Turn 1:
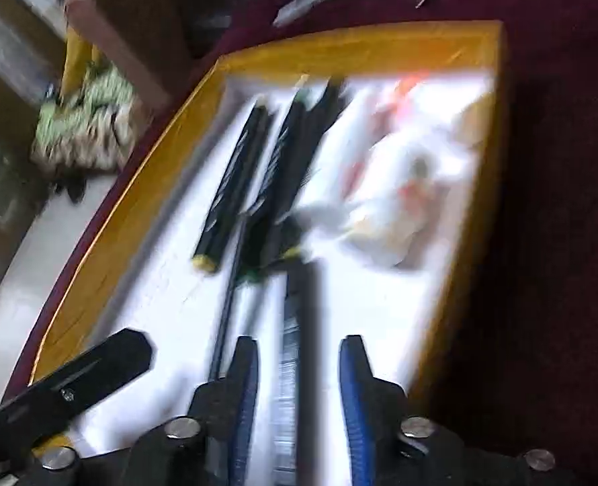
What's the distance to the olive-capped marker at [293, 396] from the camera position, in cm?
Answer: 16.5cm
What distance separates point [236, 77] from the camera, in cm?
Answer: 31.1cm
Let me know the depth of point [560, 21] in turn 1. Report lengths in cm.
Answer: 21.4cm
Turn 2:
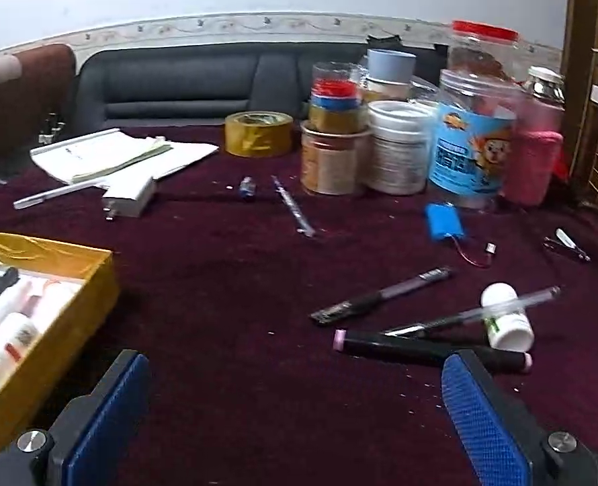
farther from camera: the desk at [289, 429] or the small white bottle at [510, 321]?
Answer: The small white bottle
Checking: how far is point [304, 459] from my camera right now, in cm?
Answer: 20.8cm
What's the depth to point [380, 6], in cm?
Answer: 147.8cm
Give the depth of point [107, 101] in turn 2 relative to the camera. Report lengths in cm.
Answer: 150.1cm
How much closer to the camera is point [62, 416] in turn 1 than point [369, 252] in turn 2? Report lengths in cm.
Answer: 28.2cm
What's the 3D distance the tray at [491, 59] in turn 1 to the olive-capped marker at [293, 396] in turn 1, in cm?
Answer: 18.0cm
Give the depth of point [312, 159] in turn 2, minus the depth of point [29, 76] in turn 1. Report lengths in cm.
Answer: -189.8cm
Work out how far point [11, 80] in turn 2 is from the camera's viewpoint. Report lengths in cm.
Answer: 123.7cm
